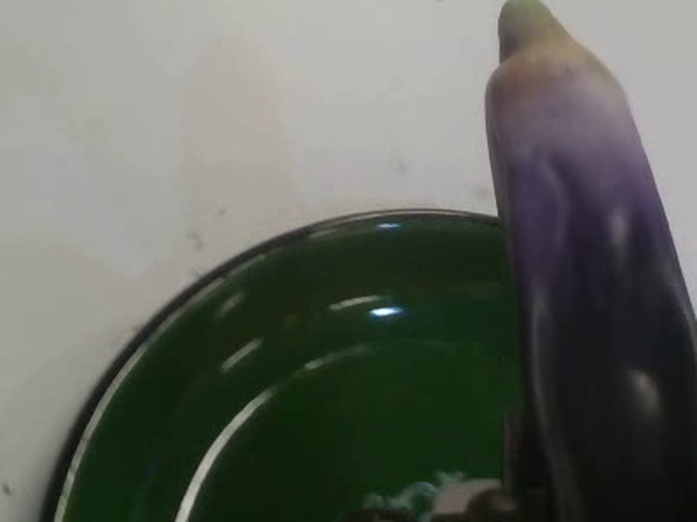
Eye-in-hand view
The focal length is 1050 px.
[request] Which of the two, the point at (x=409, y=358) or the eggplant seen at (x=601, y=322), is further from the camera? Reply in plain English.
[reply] Between the eggplant seen at (x=601, y=322) and the point at (x=409, y=358), the one that lies farther from the camera is the point at (x=409, y=358).
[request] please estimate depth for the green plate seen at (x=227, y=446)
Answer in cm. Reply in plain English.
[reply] The z-distance from the camera to the green plate seen at (x=227, y=446) is 32.7 cm.
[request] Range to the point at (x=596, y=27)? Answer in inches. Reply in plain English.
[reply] The point at (x=596, y=27) appears at a camera distance of 17.3 in.
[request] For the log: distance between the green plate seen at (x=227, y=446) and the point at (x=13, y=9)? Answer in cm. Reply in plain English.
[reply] As the crow flies, the green plate seen at (x=227, y=446) to the point at (x=13, y=9) is 18.6 cm.
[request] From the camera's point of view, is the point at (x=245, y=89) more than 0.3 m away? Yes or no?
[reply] Yes
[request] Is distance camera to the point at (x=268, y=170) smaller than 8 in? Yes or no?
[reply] No
